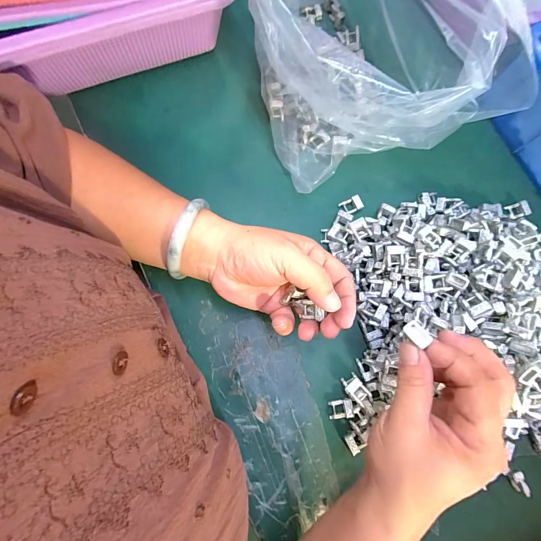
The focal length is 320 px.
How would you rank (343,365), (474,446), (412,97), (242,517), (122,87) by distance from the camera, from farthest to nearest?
(122,87), (343,365), (412,97), (242,517), (474,446)

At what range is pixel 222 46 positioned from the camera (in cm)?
38.0

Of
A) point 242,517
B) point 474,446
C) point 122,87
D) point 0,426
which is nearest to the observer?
point 0,426

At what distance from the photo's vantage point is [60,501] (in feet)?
0.44

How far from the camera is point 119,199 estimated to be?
0.24m

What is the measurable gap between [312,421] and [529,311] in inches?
8.38

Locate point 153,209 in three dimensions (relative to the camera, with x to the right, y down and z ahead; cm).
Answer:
(-8.9, -4.7, 24.4)

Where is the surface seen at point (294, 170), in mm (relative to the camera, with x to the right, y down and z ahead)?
(25, -104, 335)

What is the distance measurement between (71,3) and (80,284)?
254mm

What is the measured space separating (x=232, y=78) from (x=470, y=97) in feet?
0.82

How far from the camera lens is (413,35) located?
320 millimetres

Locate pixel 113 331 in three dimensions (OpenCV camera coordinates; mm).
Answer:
(-85, 33, 174)

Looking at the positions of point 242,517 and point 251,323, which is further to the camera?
point 251,323

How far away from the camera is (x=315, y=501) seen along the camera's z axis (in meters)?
0.29

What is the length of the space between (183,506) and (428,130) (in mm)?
341

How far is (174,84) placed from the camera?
0.36 meters

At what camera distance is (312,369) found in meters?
0.31

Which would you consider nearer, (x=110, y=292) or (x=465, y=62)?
(x=110, y=292)

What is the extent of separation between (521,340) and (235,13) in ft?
1.51

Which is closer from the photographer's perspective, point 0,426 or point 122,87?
point 0,426

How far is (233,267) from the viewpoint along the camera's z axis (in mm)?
232

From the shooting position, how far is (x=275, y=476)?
0.948 feet

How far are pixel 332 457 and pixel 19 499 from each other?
0.810 ft
